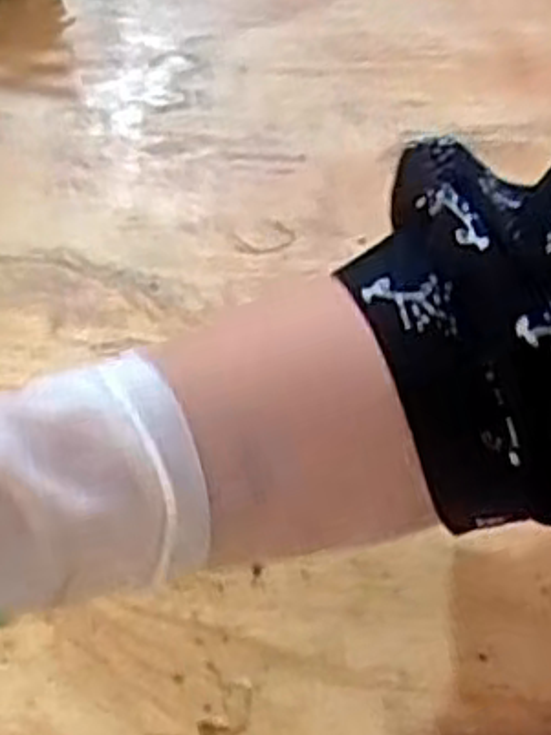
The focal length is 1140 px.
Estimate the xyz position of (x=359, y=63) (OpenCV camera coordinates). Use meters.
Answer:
(0.043, -0.156, 0.581)

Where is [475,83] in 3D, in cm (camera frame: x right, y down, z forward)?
(10.0, -14.3, 56.7)

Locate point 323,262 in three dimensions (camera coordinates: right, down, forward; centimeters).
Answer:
(2.2, -4.8, 52.1)

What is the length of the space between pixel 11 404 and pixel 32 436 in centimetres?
1.2

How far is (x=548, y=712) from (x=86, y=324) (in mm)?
253

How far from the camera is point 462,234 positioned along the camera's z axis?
12.53 inches

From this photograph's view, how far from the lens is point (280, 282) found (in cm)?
51.9

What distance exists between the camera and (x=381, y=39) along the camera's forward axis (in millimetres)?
588

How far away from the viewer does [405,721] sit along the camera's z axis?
0.41m

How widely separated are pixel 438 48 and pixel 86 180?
0.626ft

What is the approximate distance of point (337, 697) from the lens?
411 millimetres

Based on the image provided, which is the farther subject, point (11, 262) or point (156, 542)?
point (11, 262)

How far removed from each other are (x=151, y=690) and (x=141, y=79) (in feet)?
1.02

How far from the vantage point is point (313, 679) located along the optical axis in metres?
0.42

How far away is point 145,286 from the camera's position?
0.52 meters

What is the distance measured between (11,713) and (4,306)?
182 millimetres

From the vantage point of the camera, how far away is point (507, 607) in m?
0.42

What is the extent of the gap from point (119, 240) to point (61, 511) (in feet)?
0.87

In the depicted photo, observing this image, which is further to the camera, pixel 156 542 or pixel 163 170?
pixel 163 170

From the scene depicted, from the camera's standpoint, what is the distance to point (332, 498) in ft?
1.05
